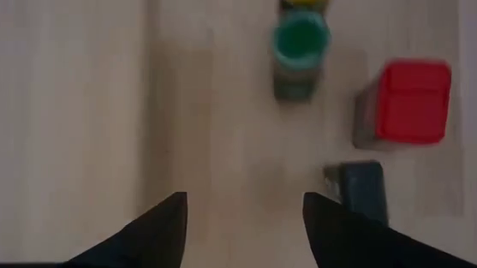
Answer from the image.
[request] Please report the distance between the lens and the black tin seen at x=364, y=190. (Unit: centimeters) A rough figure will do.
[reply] 21 centimetres
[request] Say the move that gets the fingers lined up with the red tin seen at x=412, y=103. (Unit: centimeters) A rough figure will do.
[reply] 14 centimetres to the right; 2 centimetres up
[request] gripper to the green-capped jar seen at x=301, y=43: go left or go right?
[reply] Right
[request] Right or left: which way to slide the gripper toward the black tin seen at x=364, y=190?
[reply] Right
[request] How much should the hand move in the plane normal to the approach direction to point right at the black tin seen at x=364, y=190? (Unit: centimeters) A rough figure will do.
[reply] 10 centimetres to the right; 4 centimetres down
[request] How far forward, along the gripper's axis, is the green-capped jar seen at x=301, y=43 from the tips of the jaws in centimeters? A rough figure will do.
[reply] 12 centimetres
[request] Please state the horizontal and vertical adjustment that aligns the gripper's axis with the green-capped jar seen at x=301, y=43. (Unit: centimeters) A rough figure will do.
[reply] 5 centimetres to the right; 6 centimetres up
